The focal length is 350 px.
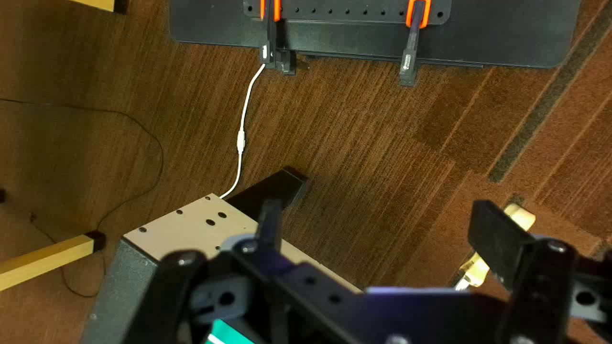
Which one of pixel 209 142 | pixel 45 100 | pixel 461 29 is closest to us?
pixel 461 29

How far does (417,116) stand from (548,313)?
1.23 meters

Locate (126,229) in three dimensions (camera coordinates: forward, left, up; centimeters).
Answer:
(166.4, 86.8, -26.6)

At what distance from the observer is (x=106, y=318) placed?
608 mm

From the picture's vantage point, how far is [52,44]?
1.59m

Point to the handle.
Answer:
(477,270)

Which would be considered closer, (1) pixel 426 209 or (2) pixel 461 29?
(2) pixel 461 29

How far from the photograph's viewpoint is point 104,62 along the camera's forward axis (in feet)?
5.02

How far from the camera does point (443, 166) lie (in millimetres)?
1250

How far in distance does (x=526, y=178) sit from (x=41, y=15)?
2.11 metres

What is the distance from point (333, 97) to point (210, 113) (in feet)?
1.68

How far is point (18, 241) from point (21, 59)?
959 millimetres

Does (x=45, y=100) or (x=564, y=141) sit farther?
(x=45, y=100)

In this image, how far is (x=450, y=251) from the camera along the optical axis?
1.30 meters

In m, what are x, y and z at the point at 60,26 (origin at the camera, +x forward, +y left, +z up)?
(1.559, 1.106, 0.652)

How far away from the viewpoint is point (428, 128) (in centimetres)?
123.8

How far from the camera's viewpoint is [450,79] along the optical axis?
1190 mm

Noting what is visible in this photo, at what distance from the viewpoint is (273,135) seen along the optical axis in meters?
1.37
